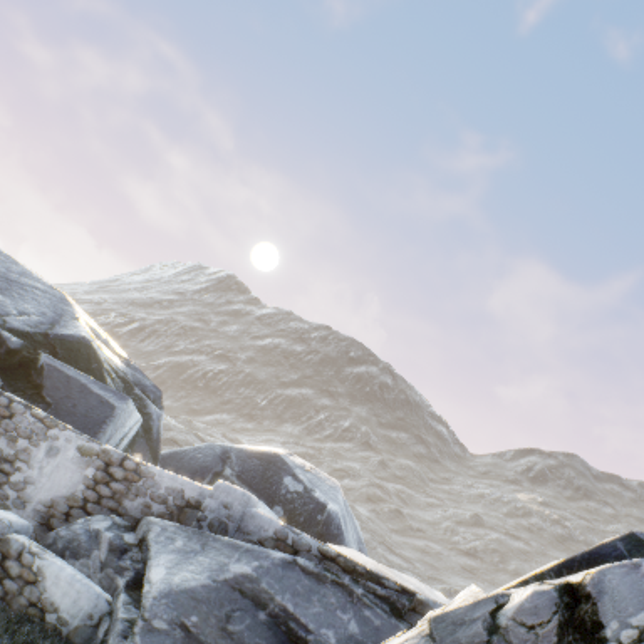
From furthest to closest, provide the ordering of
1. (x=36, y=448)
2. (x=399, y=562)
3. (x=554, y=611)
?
(x=399, y=562) → (x=36, y=448) → (x=554, y=611)

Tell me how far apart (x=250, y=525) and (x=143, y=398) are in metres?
10.9

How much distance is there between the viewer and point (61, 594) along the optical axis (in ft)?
26.7

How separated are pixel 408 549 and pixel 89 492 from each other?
41.0 metres

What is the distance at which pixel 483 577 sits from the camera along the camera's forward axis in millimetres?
45223

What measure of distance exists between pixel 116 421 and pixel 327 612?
9.03m

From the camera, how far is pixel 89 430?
13.7m

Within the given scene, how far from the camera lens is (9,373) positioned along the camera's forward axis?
14.1 m

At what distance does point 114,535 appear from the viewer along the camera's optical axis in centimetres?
866

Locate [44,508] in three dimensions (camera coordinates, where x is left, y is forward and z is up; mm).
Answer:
(5040, 9838, -3504)

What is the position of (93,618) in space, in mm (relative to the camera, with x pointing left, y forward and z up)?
(3425, 7802, -4501)

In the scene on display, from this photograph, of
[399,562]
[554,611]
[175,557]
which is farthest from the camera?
[399,562]

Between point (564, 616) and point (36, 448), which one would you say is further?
point (36, 448)

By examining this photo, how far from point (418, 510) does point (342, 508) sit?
153 ft

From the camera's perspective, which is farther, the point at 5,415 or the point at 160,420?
the point at 160,420

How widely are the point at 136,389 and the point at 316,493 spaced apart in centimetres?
705

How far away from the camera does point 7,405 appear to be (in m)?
11.1

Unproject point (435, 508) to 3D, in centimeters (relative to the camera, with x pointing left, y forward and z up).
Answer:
(-1442, 6426, -2399)

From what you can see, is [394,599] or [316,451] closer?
[394,599]

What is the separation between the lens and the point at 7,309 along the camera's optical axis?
50.7 ft

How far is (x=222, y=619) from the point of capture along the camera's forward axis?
7003 millimetres

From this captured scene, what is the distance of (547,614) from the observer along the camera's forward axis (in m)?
4.31

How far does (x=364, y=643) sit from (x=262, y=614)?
1.54 m
